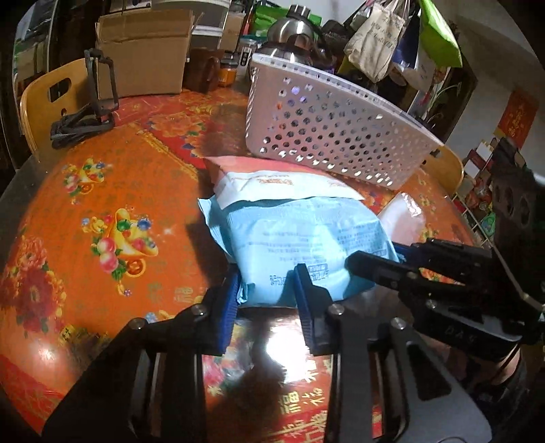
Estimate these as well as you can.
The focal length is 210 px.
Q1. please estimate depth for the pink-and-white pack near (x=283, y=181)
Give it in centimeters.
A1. 16.3 centimeters.

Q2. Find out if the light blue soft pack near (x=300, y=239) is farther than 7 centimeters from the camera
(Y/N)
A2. Y

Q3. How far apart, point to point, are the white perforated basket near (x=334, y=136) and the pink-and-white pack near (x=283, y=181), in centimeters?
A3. Somewhere around 11.2 centimeters.

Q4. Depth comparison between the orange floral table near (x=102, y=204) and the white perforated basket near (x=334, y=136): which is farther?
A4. The white perforated basket is more distant.

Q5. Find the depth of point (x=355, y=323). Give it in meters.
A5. 0.066 meters.

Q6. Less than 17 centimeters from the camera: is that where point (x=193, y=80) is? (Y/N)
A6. N

